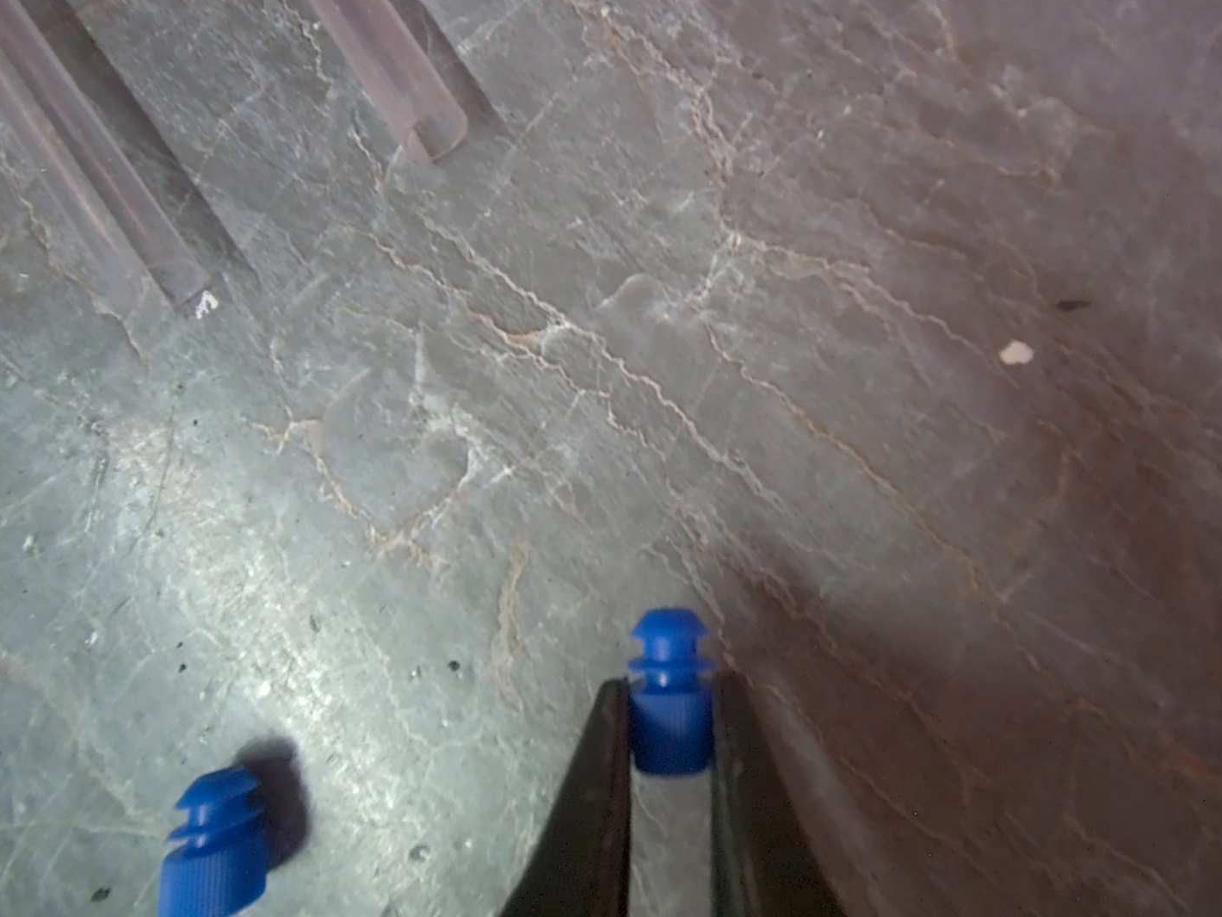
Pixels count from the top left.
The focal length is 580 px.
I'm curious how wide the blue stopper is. 1.2 centimeters
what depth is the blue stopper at 8.5 centimeters
